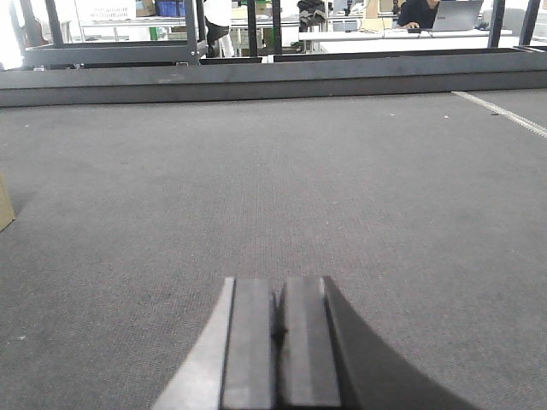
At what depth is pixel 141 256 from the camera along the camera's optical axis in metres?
0.402

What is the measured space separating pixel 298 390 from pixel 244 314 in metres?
0.023

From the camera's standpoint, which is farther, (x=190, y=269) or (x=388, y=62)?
(x=388, y=62)

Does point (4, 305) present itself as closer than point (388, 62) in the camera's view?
Yes

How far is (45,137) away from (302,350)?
0.799 metres

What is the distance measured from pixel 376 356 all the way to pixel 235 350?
0.027 meters

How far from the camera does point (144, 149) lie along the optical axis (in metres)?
0.685

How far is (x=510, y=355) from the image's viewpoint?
0.923 feet

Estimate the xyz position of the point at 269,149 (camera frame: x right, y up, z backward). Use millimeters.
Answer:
(-6, 66, -665)

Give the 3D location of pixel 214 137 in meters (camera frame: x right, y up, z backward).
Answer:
(-0.101, 0.094, -0.733)

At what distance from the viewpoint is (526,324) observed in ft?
1.009

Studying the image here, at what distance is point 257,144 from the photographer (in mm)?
685

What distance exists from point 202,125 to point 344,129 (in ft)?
0.875

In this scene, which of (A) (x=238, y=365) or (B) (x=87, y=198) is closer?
(A) (x=238, y=365)

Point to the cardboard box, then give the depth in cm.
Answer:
(4, 206), 46.7 cm

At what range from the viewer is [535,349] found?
0.285 m

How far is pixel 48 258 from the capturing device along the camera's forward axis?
40.4 centimetres

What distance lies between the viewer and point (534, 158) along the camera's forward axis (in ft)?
1.937
